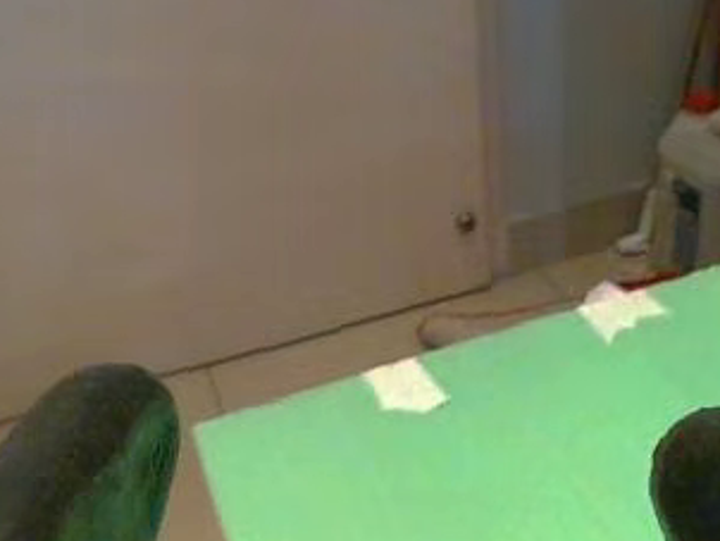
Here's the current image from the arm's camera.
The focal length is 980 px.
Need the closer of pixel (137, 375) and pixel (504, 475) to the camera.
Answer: Comparing pixel (137, 375) with pixel (504, 475), the nearer to the camera is pixel (137, 375).
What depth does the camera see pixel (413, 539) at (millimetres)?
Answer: As far as I can tell, pixel (413, 539) is 413 mm from the camera.
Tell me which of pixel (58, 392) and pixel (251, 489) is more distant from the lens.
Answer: Looking at pixel (58, 392) and pixel (251, 489), the one further back is pixel (251, 489).
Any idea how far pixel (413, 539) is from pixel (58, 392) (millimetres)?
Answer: Between pixel (413, 539) and pixel (58, 392), the distance is 346 mm.
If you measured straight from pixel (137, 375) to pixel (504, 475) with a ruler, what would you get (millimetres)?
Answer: The segment joining pixel (137, 375) and pixel (504, 475) has a length of 370 mm.
